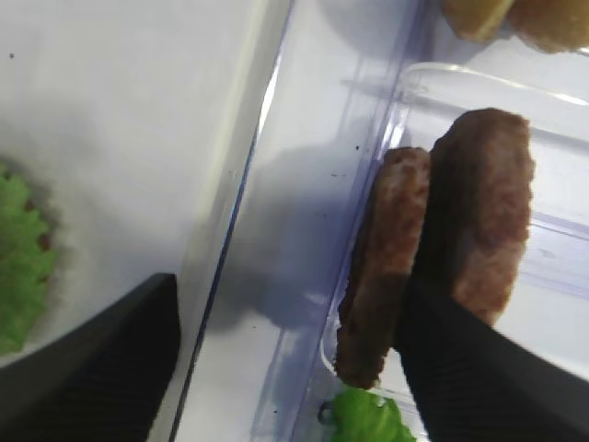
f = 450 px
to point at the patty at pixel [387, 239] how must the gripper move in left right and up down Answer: I'd say 27 millimetres to the right and 12 millimetres up.
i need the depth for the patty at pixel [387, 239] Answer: That's 129 millimetres.
